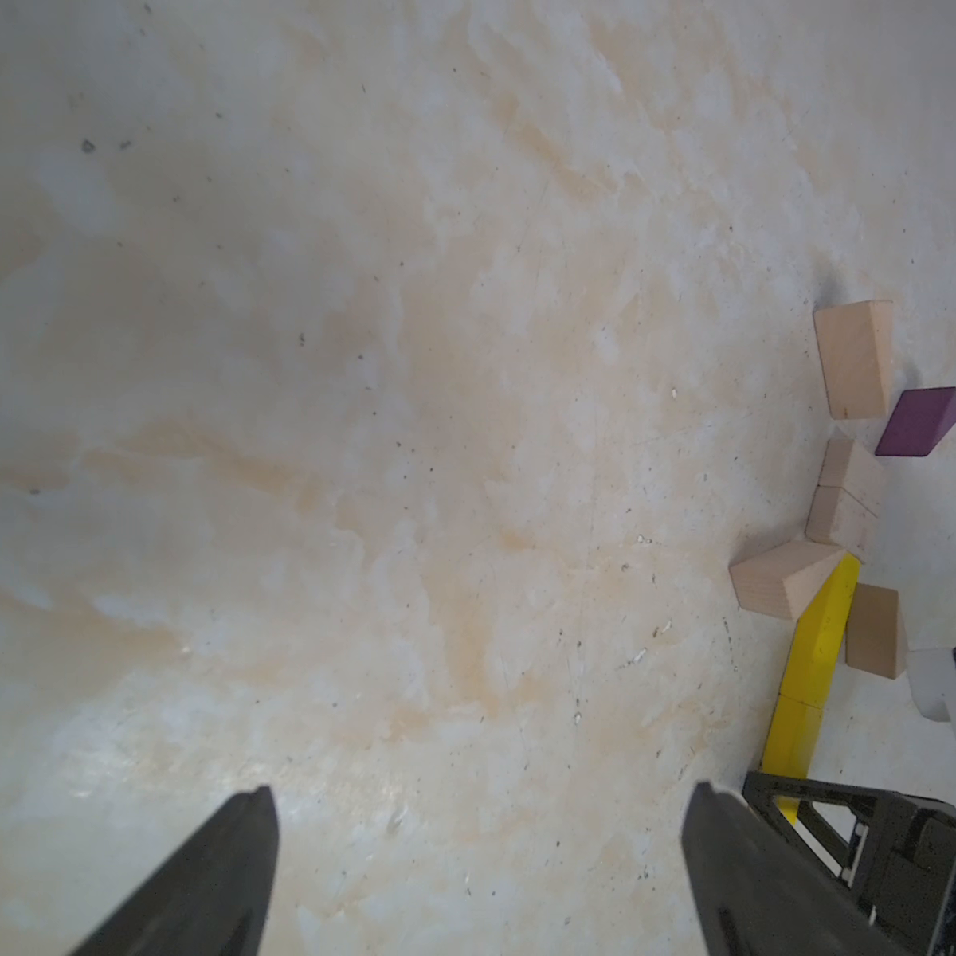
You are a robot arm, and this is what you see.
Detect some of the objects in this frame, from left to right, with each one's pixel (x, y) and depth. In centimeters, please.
- wooden block: [781, 581], 26.1 cm
- yellow block: [814, 652], 30.9 cm
- wooden block: [836, 517], 30.9 cm
- wooden block: [848, 466], 31.2 cm
- wooden block: [855, 347], 29.1 cm

